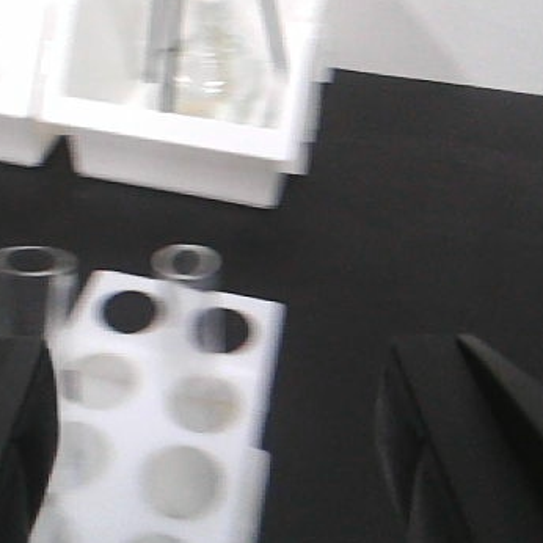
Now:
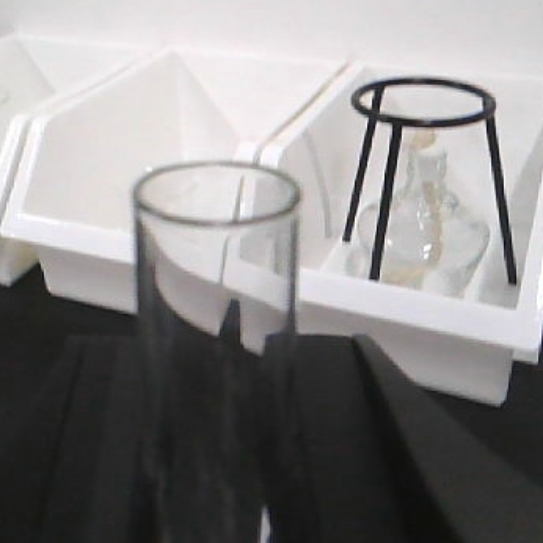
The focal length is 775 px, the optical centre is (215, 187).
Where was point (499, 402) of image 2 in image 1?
[272, 205]
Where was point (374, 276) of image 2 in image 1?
[167, 109]
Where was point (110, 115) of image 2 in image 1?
out of view
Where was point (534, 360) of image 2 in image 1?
[300, 170]
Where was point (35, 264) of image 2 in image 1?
out of view
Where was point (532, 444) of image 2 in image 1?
[290, 234]
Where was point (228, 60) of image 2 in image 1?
out of view
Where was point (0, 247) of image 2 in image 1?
out of view
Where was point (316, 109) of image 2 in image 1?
out of view
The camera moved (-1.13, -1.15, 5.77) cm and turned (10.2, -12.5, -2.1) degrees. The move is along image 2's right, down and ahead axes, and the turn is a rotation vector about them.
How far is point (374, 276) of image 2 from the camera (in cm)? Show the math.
In image 1: (167, 109)
Lens distortion: small
Corrected for the turn = (167, 109) rotated by (-10.2, 12.5, 2.1) degrees = (338, 249)
Disparity in x = 338 - 374 = -36 px
Pixels from centre = 338 - 215 = 123 px
Depth = (focal length * move right - pixels from centre * move ahead) / disparity = (775 * (-1.13) - 123 * 5.77) / (-36) = (-875.75 - 709.71) / (-36) = -1585.46 / (-36) = 44.0 cm
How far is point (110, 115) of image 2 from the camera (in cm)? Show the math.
In image 1: out of view, so can't triangulate
Estimated depth ≈ 55.9 cm
